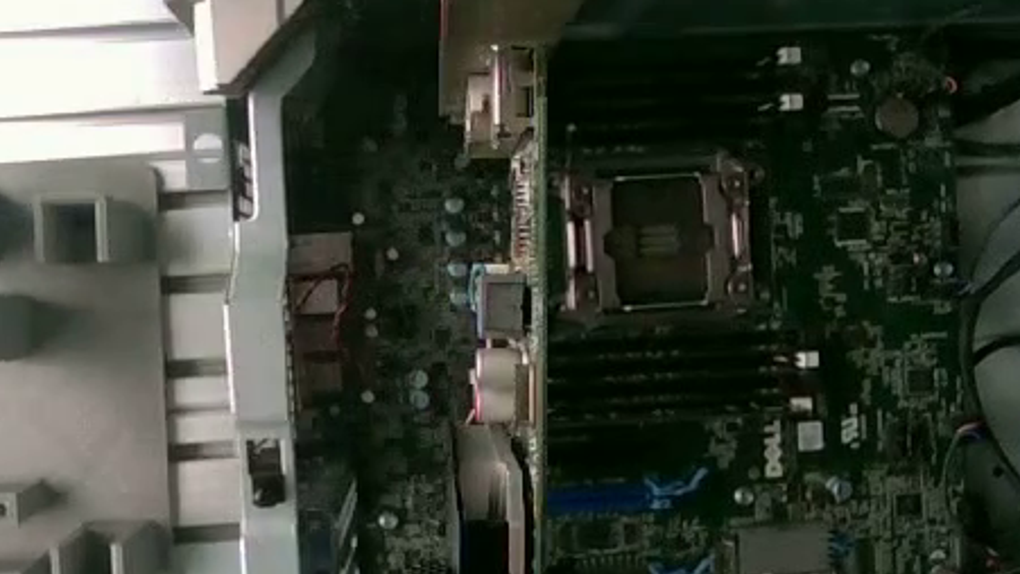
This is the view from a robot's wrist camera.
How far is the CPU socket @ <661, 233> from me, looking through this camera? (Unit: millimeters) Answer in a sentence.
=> Looking through the camera, the CPU socket @ <661, 233> is about 404 mm away.
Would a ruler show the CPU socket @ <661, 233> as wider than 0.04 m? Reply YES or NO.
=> YES
